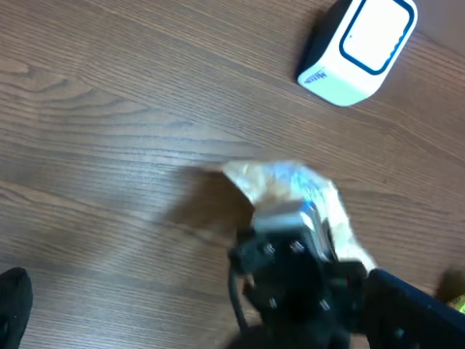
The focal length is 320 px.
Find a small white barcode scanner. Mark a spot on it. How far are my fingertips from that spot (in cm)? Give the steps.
Where the fingertips would meet: pixel (190, 286), depth ≈ 9.5 cm
Small white barcode scanner: pixel (364, 30), depth ≈ 36.3 cm
Forward = object depth − fingertip depth = 36.3 − 9.5 = 26.8 cm
Right of the fingertips ≈ 20.0 cm
Down from the fingertips ≈ -20.3 cm
Total distance = √(forward² + right² + down²) = √(26.8² + 20.0² + (-20.3)²) = 39.1 cm
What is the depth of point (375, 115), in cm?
46.2
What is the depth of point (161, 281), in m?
0.366
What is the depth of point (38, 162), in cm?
33.0
